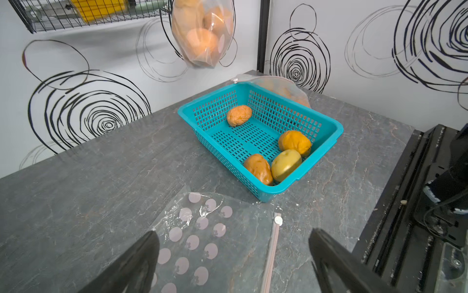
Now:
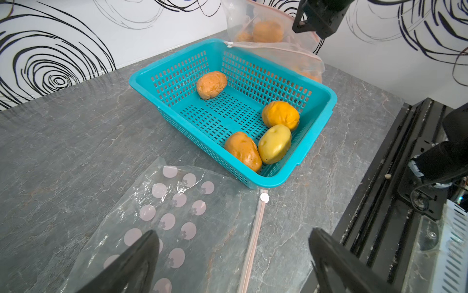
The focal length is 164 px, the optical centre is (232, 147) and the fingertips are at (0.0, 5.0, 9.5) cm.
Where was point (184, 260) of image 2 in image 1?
[207, 278]
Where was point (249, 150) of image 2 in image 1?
[262, 168]
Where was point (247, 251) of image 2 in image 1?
[264, 272]
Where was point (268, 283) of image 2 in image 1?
out of view
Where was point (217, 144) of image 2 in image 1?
[237, 162]
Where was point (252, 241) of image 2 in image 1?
[269, 261]
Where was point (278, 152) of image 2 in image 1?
[286, 171]
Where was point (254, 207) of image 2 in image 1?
[270, 229]
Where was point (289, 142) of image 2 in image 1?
[298, 164]
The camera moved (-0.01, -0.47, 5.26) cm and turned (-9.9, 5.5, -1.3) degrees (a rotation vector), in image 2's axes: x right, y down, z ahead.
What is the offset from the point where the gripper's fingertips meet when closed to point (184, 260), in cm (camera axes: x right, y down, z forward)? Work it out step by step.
In image 1: (207, 278)
Lens distortion: small, but non-square pixels can throw off triangulation
Depth ≈ 24.6 cm
Right of the camera ≈ -7.3 cm
Down from the camera ≈ 15.9 cm
Offset = (right, down, depth) − fingertips = (-7.3, 15.9, 24.6) − (0.0, 5.0, 9.5) = (-7.3, 10.9, 15.1) cm
Between the fingers? no
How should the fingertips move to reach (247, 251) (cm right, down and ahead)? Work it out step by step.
In image 1: (264, 272)
Lens distortion: small
Without the rotation = (264, 272) rotated by (9.9, -5.5, 1.3) degrees = (243, 231)
Disparity in y = 231 − 251 = -20 px
Pixels from centre = 231 − 147 = 84 px
Depth = (focal length × move down − pixels from centre × move ahead) / disparity = (164 × (-0.47) − 84 × 5.26) / (-20) = (-77.08 − 441.84) / (-20) = -518.92 / (-20) = 25.9 cm
Right of the camera ≈ 2.4 cm
Down from the camera ≈ 15.4 cm
Offset = (right, down, depth) − fingertips = (2.4, 15.4, 25.9) − (0.0, 5.0, 9.5) = (2.4, 10.4, 16.4) cm
Between the fingers? no
